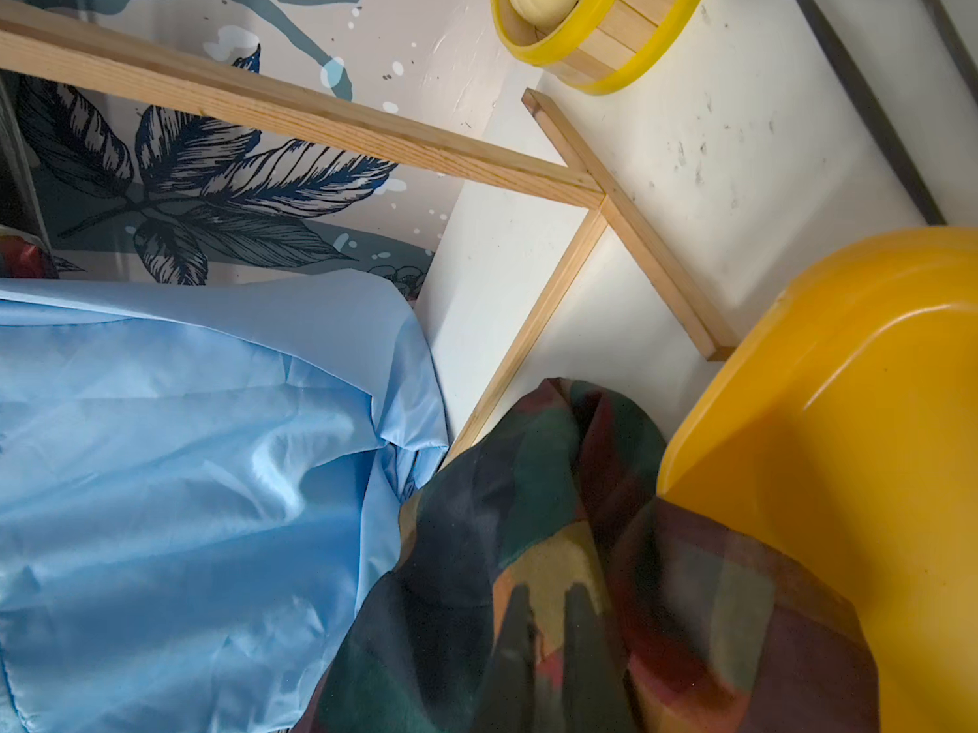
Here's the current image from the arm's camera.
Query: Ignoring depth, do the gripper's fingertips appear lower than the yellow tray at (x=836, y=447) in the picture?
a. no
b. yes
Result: b
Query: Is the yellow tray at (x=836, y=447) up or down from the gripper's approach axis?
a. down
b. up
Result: a
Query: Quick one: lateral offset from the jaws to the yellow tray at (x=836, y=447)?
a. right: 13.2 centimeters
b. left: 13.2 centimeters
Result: a
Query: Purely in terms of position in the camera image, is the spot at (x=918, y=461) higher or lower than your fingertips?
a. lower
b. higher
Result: b
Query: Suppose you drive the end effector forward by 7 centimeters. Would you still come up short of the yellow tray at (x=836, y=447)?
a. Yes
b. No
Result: a
